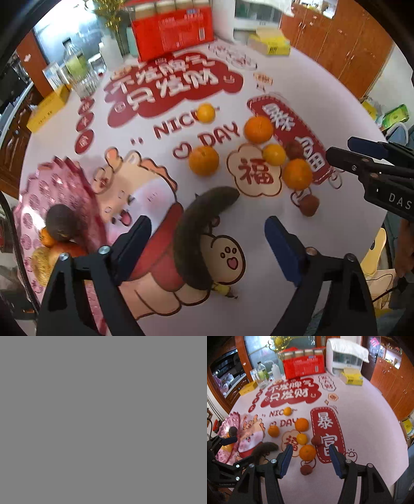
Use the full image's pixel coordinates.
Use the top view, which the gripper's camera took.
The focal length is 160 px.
Please tell me whether the point at column 315, row 186 or the blackened banana at column 197, row 232 is farther from the camera.
Answer:
point at column 315, row 186
Quick one: depth of the point at column 265, row 132 (centimeters)? No need to be exact. Just the number.
Answer:
21
In this picture, how far from the camera is the point at column 207, row 225 (centimeters)? No need to be exact. Just the number.
Answer:
19
Depth estimate for the point at column 271, row 274, please. Report lengths in centimeters. No need to be exact. Just the number.
Answer:
16
Identify the one closer to the camera: the point at column 247, row 126 or the point at column 166, row 236.
Answer:
point at column 166, row 236
Report the point-to-point distance between the point at column 271, row 274 and the blackened banana at column 197, row 232. Report lengths in centimeters. No need to be exact. Just the number.
Answer:
12
